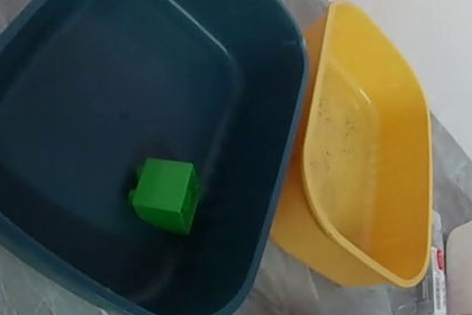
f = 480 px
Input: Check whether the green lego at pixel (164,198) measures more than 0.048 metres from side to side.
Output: no
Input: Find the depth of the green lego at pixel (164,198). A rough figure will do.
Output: 25 centimetres
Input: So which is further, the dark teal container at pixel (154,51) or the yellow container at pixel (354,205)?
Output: the yellow container
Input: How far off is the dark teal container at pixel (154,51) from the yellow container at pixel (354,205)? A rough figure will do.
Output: 23 centimetres
